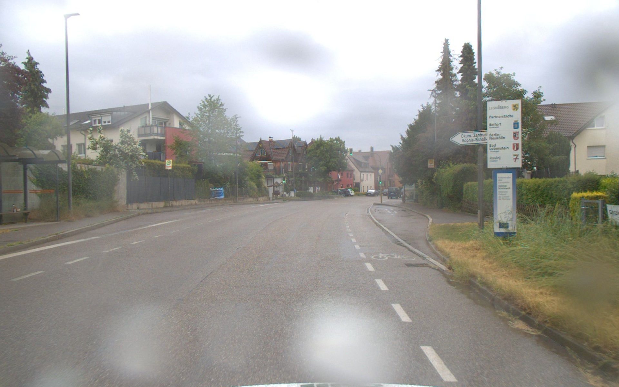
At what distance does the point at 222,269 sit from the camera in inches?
406

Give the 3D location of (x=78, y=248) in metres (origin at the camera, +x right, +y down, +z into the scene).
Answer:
(-5.98, 1.41, 13.17)

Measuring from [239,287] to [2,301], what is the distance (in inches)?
130

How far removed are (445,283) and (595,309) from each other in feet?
10.8

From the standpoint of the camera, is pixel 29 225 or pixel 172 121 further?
pixel 172 121

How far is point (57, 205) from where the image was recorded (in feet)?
69.8

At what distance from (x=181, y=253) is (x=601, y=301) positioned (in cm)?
935

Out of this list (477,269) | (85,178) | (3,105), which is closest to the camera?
(477,269)

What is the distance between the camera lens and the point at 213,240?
1610 cm

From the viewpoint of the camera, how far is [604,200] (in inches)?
530

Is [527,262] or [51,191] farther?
[51,191]

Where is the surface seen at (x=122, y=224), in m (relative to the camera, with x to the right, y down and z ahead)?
(-8.13, 1.39, 21.98)

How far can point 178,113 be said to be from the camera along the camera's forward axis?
64.1 meters

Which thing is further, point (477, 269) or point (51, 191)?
point (51, 191)

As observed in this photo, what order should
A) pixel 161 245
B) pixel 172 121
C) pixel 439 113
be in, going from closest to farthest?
pixel 161 245, pixel 439 113, pixel 172 121

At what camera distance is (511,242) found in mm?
8508

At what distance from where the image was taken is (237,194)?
52.9m

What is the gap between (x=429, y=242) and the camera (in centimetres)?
1499

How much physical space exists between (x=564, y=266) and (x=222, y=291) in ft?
16.5

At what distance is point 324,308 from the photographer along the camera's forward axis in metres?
6.93

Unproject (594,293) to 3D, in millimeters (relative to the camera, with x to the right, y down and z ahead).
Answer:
(3421, 1206, 6359)

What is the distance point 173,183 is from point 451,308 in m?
34.3

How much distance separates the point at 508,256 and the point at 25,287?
7.81 meters
